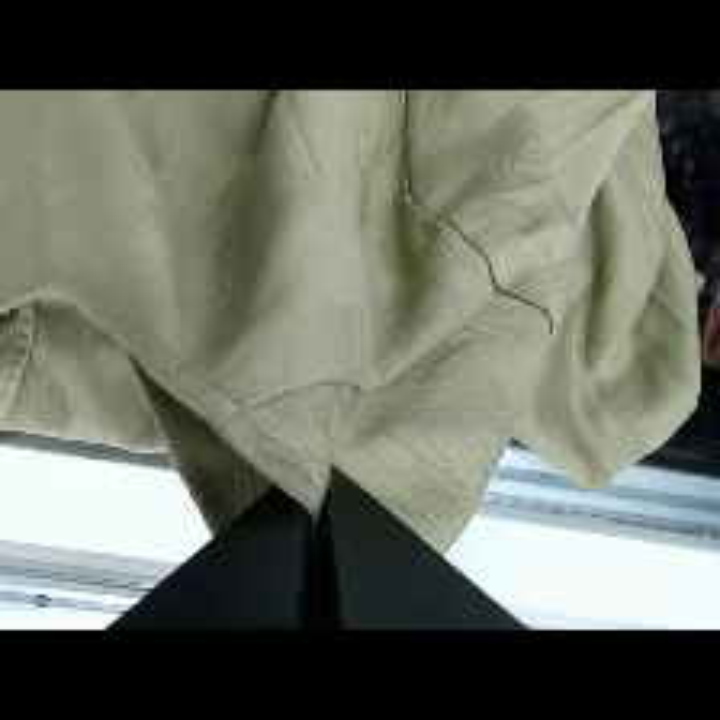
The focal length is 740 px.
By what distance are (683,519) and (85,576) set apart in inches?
14.03

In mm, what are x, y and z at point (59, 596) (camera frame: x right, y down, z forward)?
(-152, 119, 442)

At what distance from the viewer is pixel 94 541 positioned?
1.399 ft

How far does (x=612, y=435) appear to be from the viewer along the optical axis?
1.265 ft

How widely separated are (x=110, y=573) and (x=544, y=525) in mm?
259

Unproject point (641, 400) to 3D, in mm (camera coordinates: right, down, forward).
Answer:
(168, 1, 378)

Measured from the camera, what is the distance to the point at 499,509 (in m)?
0.430

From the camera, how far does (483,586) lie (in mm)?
452

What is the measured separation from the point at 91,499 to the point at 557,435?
0.844ft

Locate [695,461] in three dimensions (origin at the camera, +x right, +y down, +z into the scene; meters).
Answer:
(0.218, 0.036, 0.421)

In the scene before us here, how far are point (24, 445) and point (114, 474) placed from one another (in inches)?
1.97

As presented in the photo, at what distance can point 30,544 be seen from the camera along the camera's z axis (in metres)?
0.426

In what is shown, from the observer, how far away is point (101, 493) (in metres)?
0.413

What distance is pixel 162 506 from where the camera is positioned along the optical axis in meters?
0.418

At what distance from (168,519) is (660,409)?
0.890 feet

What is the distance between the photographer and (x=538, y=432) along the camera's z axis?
1.265 feet

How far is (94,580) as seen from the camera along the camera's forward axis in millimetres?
438

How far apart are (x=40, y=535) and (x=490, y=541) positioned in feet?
0.862
